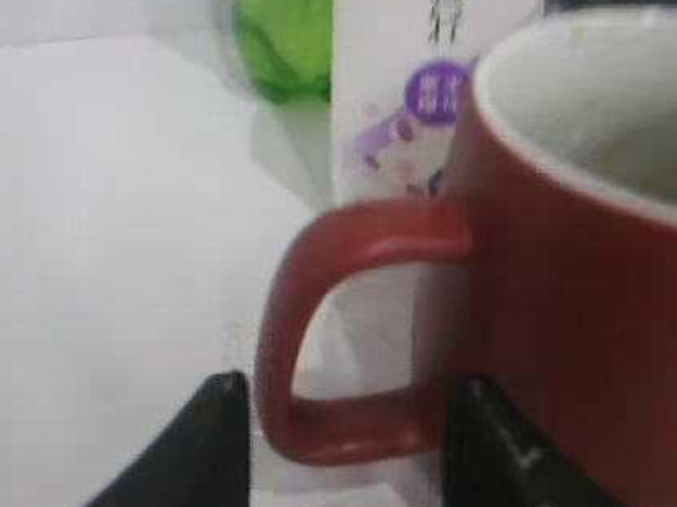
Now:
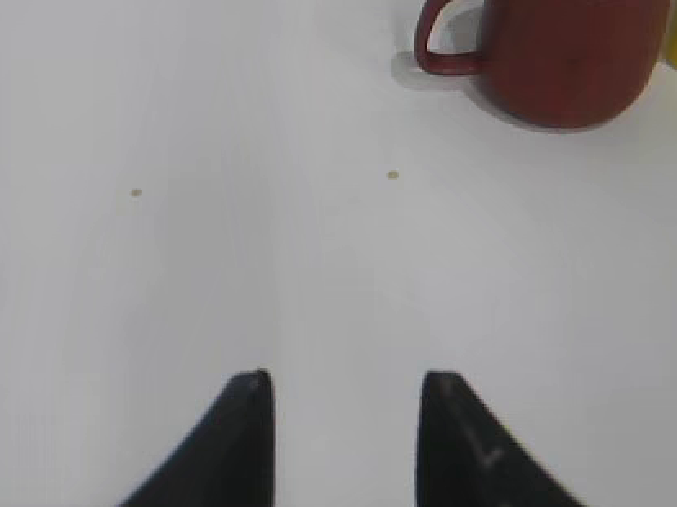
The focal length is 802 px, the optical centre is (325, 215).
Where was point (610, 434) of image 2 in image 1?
out of view
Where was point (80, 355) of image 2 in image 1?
out of view
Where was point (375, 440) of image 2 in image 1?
out of view
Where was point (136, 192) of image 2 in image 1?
out of view
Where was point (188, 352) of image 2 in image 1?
out of view
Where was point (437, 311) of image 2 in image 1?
out of view
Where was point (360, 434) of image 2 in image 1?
out of view
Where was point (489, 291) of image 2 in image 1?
out of view
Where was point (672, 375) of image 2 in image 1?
out of view
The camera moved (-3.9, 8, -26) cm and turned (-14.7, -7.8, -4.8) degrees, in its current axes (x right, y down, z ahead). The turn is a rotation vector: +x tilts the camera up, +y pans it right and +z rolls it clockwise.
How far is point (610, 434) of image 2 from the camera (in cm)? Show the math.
In image 1: out of view, so can't triangulate
Depth ~ 29.3 cm
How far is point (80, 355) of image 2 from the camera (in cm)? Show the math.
In image 1: out of view, so can't triangulate
Depth ~ 32.2 cm
